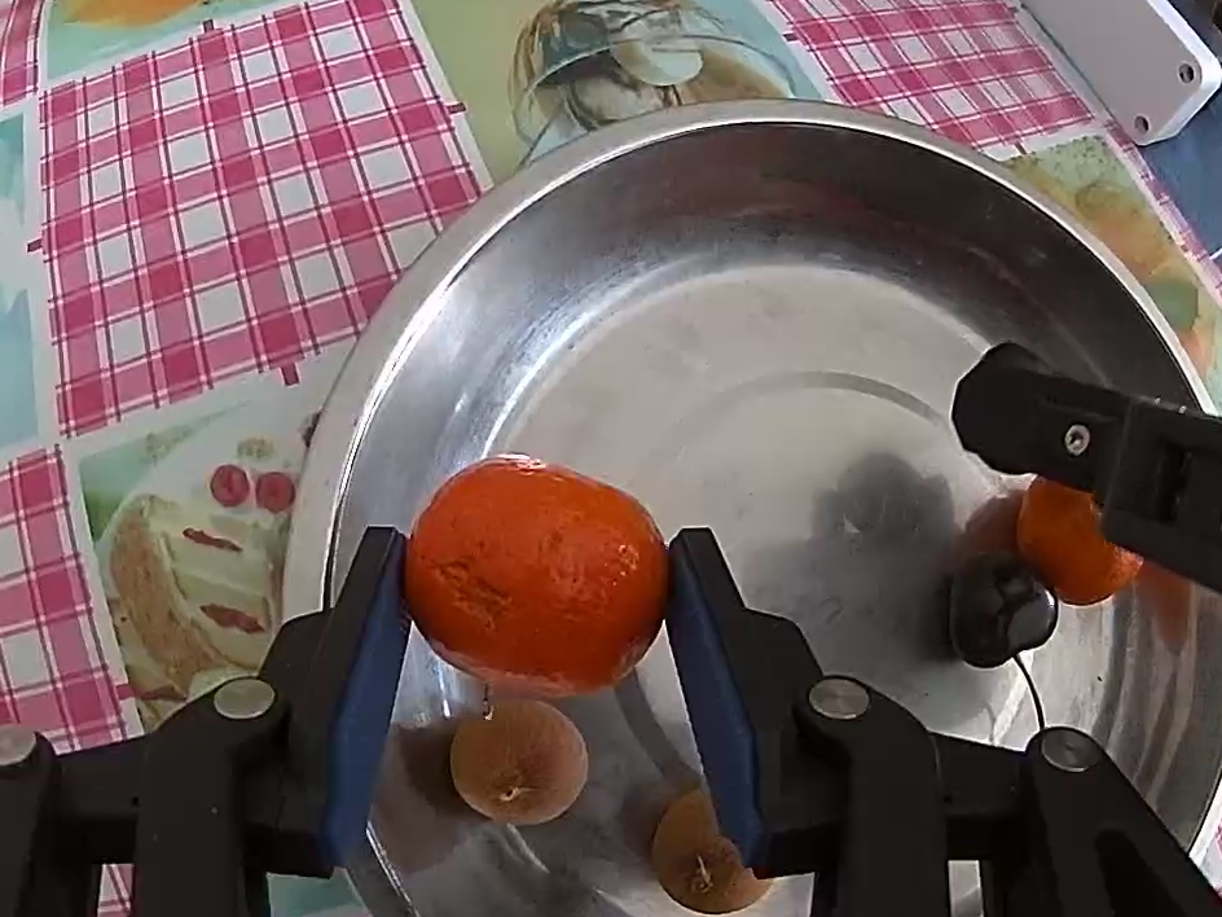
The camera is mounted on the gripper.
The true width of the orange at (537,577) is 4 centimetres.
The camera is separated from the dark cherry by 15 centimetres.
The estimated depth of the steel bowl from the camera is 20 centimetres.
